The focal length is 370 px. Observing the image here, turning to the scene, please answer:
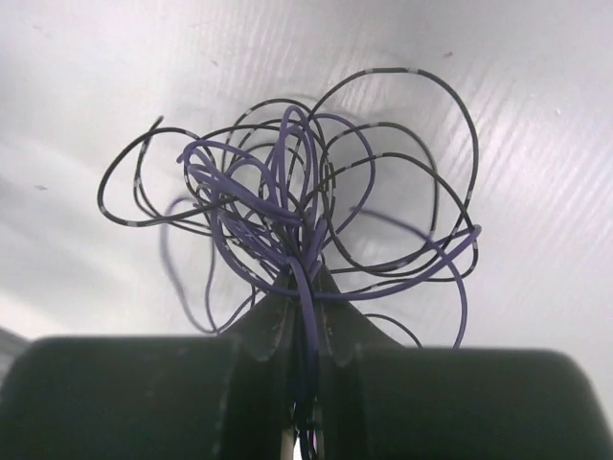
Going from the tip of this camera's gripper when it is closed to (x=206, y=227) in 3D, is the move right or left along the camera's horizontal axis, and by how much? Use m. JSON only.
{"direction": "left", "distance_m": 0.052}

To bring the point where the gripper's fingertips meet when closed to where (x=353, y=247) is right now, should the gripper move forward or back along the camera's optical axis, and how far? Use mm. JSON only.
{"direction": "forward", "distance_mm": 37}

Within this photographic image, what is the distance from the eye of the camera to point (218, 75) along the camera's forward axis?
16.9 cm

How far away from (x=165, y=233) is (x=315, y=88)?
112 millimetres

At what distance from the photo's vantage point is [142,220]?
20.5 cm

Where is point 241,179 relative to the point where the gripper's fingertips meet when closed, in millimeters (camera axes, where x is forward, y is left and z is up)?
(35, 31, 45)

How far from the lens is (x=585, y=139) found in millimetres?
149

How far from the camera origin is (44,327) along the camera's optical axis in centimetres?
25.7

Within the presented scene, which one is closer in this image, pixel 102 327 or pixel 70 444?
pixel 70 444

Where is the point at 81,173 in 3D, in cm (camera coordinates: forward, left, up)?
(20.3, 12.4, 3.4)

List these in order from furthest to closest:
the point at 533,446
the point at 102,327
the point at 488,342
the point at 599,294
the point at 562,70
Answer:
the point at 102,327 → the point at 488,342 → the point at 599,294 → the point at 562,70 → the point at 533,446

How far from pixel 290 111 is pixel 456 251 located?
10.0cm

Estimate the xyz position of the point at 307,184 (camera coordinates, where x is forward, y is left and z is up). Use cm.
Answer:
(17.5, 0.0, 2.4)

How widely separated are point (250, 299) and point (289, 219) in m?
0.095

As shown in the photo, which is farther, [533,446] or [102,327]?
[102,327]

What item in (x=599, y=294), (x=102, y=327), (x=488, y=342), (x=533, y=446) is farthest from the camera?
(x=102, y=327)

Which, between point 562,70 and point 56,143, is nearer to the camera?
point 562,70

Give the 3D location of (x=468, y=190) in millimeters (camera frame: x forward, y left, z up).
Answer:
(165, -72, 20)

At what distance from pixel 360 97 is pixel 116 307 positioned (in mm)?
193

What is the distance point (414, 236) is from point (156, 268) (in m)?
0.145

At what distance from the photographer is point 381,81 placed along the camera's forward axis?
6.17 inches

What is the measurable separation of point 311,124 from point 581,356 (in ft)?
0.571

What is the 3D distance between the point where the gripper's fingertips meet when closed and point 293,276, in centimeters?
2.6

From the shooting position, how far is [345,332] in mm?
83

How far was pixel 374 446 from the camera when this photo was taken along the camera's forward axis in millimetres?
30

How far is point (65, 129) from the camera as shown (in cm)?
19.6

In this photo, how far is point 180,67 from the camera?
17.1cm
